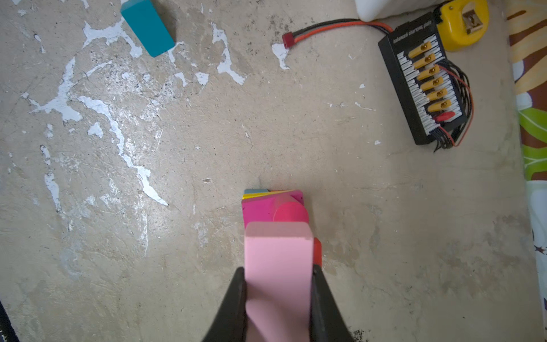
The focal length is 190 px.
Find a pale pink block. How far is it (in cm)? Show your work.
Pixel: (278, 242)
Endpoints: (246, 281), (310, 281)
Size in the image = 310 - 246 = 64 px
Actual size ≈ 2.7 cm
Depth = focal length · actual size / size in the image = 190 · 2.7 / 64 = 8.0 cm
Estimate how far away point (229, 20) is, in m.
0.222
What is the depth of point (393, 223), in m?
0.269
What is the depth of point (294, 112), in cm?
24.0
